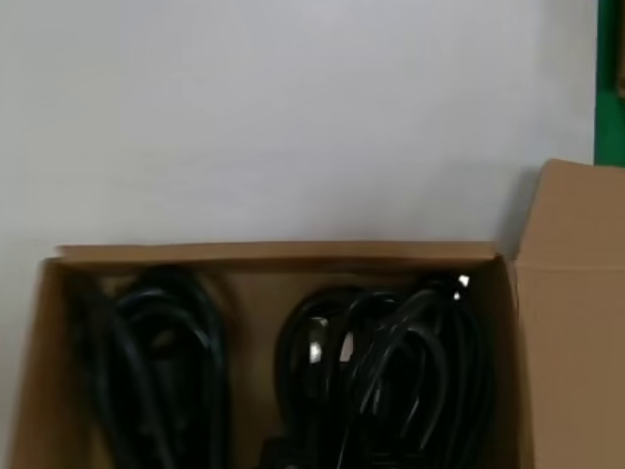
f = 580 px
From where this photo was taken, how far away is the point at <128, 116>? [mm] It's about 277 millimeters away.
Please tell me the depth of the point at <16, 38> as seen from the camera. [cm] That's 27.6 centimeters.
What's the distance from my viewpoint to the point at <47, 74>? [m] About 0.276 meters.
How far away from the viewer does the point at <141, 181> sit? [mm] That's 274 millimeters.
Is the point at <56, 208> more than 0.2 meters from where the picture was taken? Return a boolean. True
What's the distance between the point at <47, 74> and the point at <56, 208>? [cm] ~6.7 centimeters
